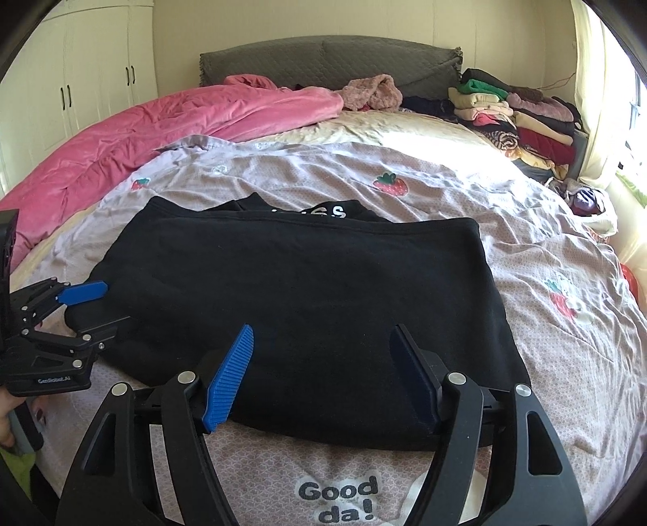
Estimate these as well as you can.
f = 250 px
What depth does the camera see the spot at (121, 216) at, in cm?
approx. 34.1cm
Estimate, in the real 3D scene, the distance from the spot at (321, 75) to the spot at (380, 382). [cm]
approx. 201.4cm
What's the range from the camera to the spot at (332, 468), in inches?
approx. 4.2in
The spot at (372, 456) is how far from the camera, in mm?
approx. 111mm
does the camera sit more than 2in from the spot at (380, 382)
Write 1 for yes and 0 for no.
1
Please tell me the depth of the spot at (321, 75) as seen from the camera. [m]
approx. 1.471m
